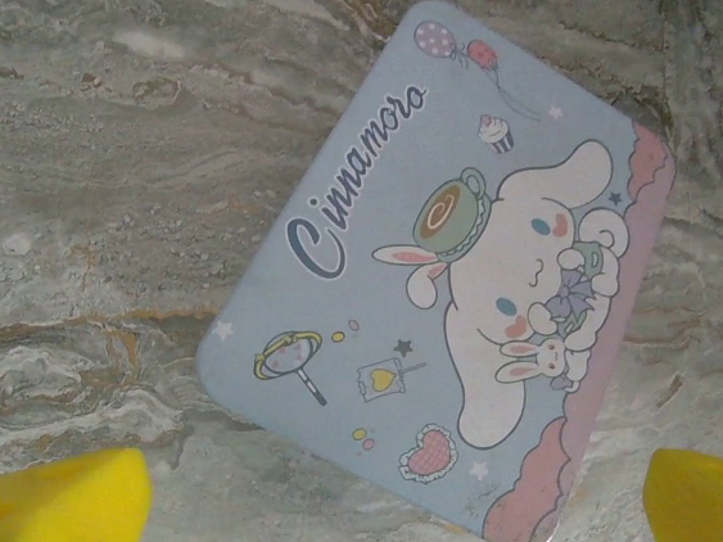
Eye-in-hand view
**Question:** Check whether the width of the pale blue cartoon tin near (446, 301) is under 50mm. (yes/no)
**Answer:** No.

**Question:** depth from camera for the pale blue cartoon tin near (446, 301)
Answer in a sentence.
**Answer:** Along the camera's viewing axis, the pale blue cartoon tin near (446, 301) is 0.172m out.

